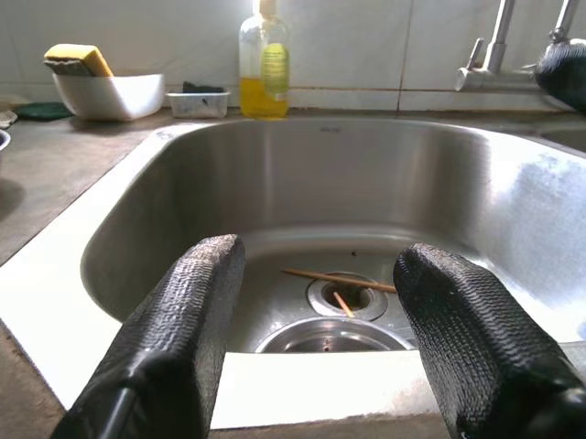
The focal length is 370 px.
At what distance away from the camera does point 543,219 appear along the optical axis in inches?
17.00

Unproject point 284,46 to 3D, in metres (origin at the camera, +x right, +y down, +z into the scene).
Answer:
(-0.014, -0.235, 0.502)

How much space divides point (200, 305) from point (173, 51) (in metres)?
0.572

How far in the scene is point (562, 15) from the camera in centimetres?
47.6

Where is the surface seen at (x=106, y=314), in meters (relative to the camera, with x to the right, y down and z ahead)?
(-0.074, 0.037, 0.146)

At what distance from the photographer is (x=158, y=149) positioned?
375 millimetres

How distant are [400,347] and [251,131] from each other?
0.338 m

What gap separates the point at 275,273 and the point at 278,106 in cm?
24.0

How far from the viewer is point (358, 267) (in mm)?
566

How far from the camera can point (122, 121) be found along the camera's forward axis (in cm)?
48.6

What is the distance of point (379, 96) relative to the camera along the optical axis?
1.967 feet

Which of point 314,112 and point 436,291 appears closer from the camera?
point 436,291

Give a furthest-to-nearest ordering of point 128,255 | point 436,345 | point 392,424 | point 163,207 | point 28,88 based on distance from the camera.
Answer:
1. point 28,88
2. point 163,207
3. point 128,255
4. point 392,424
5. point 436,345

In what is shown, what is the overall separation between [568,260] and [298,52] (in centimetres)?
44.7

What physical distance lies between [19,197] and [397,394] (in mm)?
272

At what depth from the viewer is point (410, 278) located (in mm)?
97

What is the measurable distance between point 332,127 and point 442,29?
0.229 meters

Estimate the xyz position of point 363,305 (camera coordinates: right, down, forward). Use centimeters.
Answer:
(9.0, 11.5, 49.2)

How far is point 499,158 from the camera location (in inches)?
19.08

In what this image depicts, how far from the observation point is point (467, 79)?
0.487 m

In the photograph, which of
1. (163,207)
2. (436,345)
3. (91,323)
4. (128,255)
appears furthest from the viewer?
(163,207)

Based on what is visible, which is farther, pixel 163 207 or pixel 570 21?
pixel 570 21

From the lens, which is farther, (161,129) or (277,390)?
(161,129)
